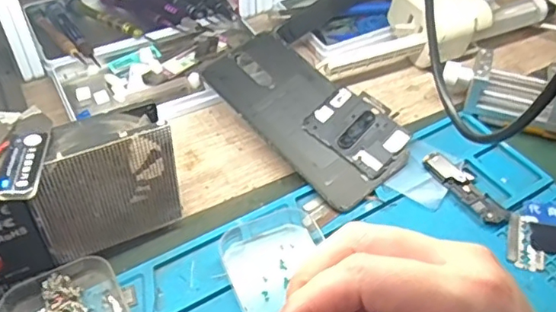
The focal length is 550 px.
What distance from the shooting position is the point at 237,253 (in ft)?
1.113

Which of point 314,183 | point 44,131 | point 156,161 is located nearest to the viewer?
point 44,131

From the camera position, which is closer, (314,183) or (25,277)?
(25,277)

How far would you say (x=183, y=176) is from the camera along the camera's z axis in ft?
1.304

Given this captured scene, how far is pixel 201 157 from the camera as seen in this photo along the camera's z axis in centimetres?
41.0

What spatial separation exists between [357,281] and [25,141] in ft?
0.616

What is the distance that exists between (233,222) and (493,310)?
0.195 metres

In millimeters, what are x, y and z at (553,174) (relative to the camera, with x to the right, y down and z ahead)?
(196, 13, 392)

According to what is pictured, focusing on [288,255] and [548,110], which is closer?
[288,255]

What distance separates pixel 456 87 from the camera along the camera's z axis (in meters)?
0.445

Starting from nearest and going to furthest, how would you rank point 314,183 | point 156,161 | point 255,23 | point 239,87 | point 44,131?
point 44,131
point 156,161
point 314,183
point 239,87
point 255,23

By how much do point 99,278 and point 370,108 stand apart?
0.222 metres

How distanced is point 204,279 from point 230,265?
0.018 meters

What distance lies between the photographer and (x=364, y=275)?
0.199 m

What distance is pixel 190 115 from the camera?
0.442 meters

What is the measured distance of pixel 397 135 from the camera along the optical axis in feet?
1.302

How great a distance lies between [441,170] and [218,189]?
158mm

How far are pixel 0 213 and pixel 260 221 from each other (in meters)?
0.152

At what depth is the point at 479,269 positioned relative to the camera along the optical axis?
20.2 cm

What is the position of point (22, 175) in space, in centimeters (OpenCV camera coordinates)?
(-12.3, 0.9, 26.5)

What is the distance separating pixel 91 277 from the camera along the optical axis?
0.326 meters

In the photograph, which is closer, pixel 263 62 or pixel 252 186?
pixel 252 186

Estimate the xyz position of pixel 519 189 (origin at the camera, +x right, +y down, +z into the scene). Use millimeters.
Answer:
(167, 23, 379)
